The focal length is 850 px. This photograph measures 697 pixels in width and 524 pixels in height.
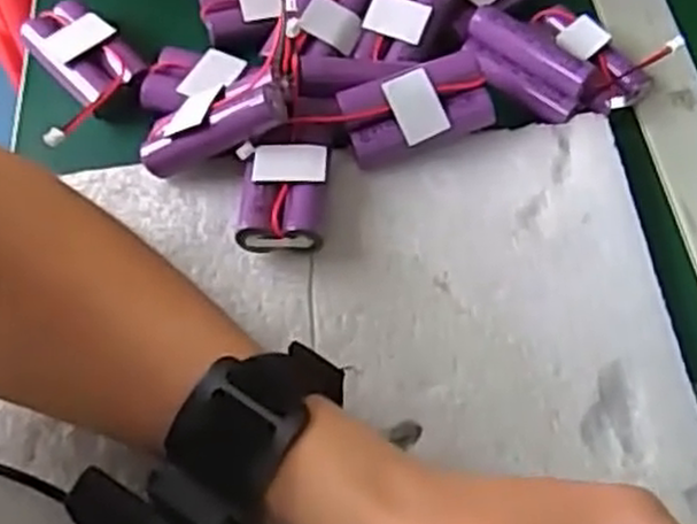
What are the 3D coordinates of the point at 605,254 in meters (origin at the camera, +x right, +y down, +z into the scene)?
(0.111, -0.003, 0.357)

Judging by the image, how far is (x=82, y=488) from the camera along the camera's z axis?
0.968 feet

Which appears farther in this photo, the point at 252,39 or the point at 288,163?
the point at 252,39

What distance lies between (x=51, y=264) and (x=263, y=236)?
3.25 inches

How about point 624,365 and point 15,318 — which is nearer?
point 15,318

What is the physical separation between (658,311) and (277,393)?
0.17 metres

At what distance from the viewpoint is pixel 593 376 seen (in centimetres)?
33.4

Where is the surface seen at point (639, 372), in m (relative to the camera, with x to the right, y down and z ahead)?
(0.115, 0.044, 0.332)

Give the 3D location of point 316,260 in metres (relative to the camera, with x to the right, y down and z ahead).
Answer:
(-0.013, -0.001, 0.361)

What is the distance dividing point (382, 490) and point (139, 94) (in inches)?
9.56

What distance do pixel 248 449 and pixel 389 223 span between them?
13.3 cm

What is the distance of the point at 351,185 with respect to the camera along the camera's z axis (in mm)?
383

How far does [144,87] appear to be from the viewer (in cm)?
41.0

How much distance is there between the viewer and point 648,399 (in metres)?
0.33

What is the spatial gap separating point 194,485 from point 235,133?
0.15 metres

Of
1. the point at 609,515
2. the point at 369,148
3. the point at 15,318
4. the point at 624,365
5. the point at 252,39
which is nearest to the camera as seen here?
the point at 609,515

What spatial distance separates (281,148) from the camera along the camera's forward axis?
0.37 metres

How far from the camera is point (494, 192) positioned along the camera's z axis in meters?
0.37

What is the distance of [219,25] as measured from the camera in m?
0.43

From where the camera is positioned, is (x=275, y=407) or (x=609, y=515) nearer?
(x=609, y=515)

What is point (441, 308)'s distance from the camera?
1.153ft

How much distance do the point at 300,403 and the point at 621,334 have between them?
0.14m

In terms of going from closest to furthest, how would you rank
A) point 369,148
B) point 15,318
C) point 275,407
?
1. point 275,407
2. point 15,318
3. point 369,148
